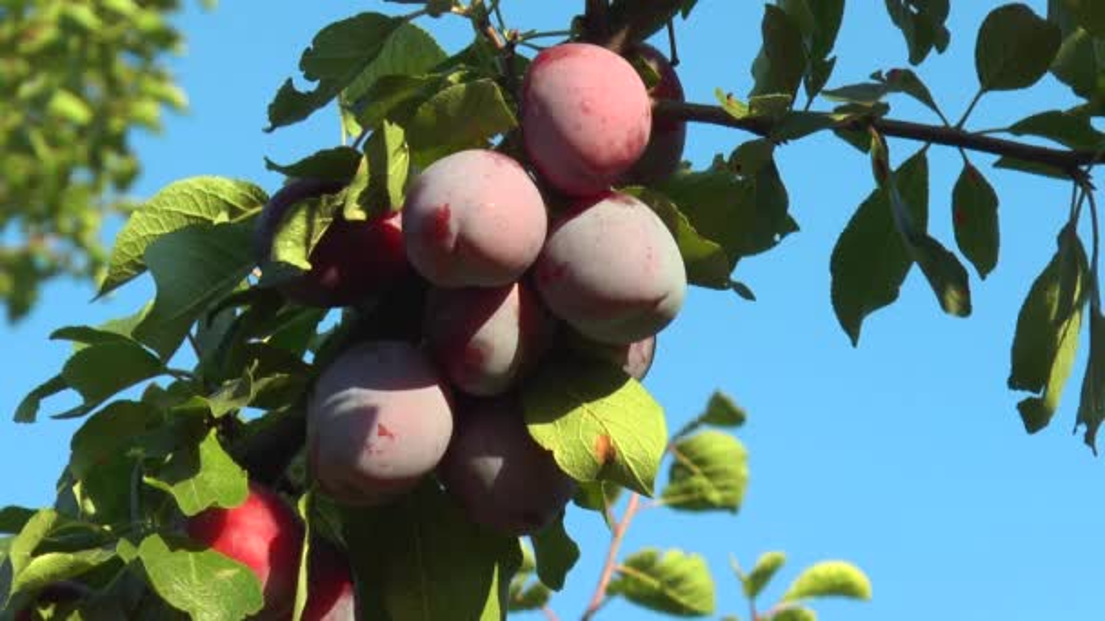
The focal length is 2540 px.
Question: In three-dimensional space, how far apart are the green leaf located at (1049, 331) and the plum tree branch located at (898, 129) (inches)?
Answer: The segment joining the green leaf located at (1049, 331) and the plum tree branch located at (898, 129) has a length of 3.4 inches.

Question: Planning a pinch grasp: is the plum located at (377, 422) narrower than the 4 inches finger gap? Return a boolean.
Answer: true

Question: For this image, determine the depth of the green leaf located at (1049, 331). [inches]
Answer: The camera sees the green leaf located at (1049, 331) at a depth of 30.8 inches.

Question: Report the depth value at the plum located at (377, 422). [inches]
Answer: Measured from the camera, the plum located at (377, 422) is 27.2 inches away.

